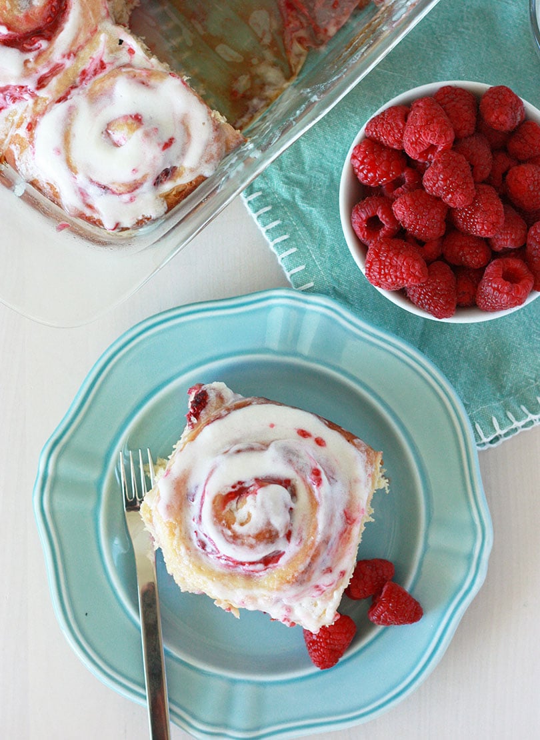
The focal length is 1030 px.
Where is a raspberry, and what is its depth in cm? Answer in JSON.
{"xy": [427, 130], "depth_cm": 45.0}
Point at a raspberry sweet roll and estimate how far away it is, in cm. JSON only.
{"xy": [263, 507], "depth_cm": 44.3}
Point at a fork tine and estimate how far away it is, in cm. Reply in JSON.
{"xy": [133, 479], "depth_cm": 49.8}
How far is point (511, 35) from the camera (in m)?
0.504
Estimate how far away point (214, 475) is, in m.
0.451
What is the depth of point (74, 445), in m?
0.501
